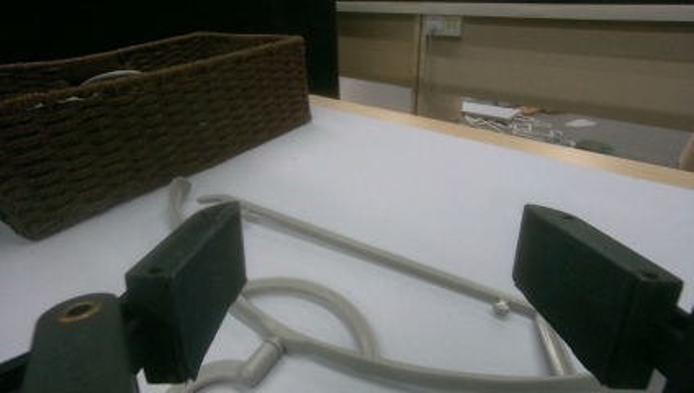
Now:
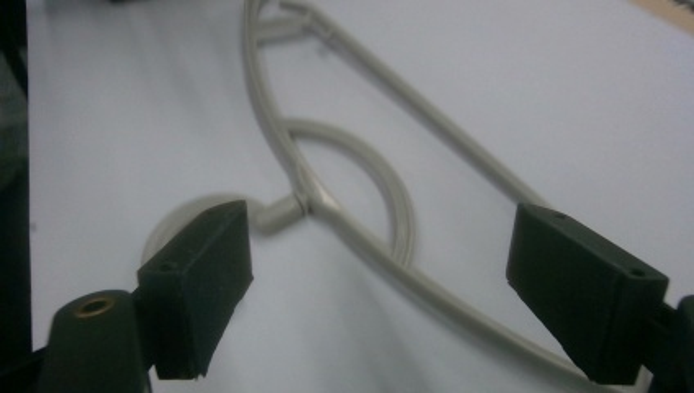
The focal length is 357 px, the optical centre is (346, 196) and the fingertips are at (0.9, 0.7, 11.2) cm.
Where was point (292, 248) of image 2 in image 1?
[279, 386]
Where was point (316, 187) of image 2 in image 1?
[281, 327]
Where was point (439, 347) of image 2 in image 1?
out of view
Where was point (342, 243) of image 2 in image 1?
[321, 366]
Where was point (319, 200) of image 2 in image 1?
[289, 337]
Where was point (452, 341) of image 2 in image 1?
out of view
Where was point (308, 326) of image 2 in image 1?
out of view
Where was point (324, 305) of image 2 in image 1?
out of view
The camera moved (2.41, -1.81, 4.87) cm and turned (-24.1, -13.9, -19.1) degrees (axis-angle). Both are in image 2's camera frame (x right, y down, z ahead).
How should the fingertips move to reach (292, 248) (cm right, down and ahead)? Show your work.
Same point in image 1: (279, 386)
Lens distortion: small
With the camera's turn undone = (279, 386) rotated by (24.1, 13.9, 19.1) degrees = (341, 206)
Shift in x = 341 - 292 = 49 px
Pixels from centre = 341 - 346 = -5 px
Depth = (focal length × move right - pixels from centre × move ahead) / shift = (357 × 2.41 - (-5) × 4.87) / 49 = (860.37 - (-24.35)) / 49 = 884.72 / 49 = 18.1 cm
Right of the camera = (x - centre x) × depth / focal length = (292 - 346) × 18.1 / 357 = -2.7 cm
Down from the camera = (y - centre y) × depth / focal length = (248 - 196) × 18.1 / 357 = 2.6 cm
Offset = (right, down, depth) - fingertips = (-2.7, 2.6, 18.1) - (0.9, 0.7, 11.2) = (-3.6, 1.9, 6.9) cm
Is that point where the fingertips would close? no
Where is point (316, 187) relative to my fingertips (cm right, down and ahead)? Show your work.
Same point in image 1: (281, 327)
Lens distortion: small
With the camera's turn undone = (281, 327) rotated by (24.1, 13.9, 19.1) degrees = (357, 160)
Shift in x = 357 - 316 = 41 px
Pixels from centre = 357 - 346 = 11 px
Depth = (focal length × move right - pixels from centre × move ahead) / shift = (357 × 2.41 - 11 × 4.87) / 41 = (860.37 - 53.57) / 41 = 806.8 / 41 = 19.7 cm
Right of the camera = (x - centre x) × depth / focal length = (316 - 346) × 19.7 / 357 = -1.7 cm
Down from the camera = (y - centre y) × depth / focal length = (187 - 196) × 19.7 / 357 = -0.5 cm
Offset = (right, down, depth) - fingertips = (-1.7, -0.5, 19.7) - (0.9, 0.7, 11.2) = (-2.6, -1.2, 8.5) cm
Is that point where the fingertips would close? no
